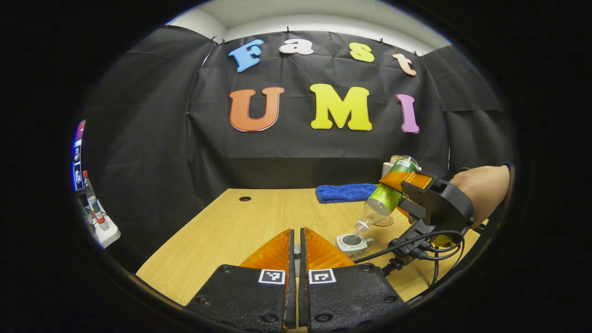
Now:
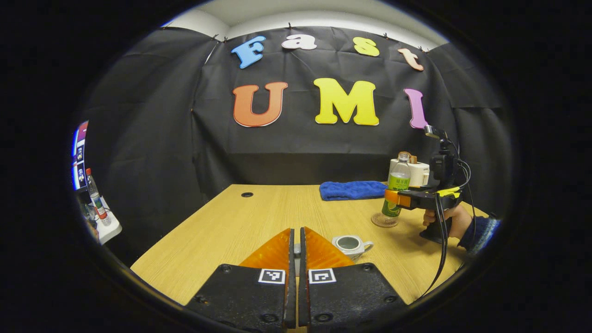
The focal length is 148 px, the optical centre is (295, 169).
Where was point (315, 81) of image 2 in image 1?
[311, 87]
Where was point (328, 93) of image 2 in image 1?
[324, 99]
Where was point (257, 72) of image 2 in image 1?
[254, 76]
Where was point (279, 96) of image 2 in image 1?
[275, 101]
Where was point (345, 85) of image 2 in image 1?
[340, 91]
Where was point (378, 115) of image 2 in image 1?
[371, 121]
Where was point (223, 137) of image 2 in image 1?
[219, 141]
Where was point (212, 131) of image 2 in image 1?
[208, 135]
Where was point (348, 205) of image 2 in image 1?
[345, 207]
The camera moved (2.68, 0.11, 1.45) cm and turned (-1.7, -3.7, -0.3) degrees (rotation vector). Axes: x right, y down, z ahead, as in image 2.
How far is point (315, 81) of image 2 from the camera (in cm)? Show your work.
In image 1: (311, 87)
Lens distortion: too large to triangulate
Depth ≈ 63.2 cm
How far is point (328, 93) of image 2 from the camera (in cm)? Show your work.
In image 1: (324, 99)
Lens distortion: too large to triangulate
Depth ≈ 63.7 cm
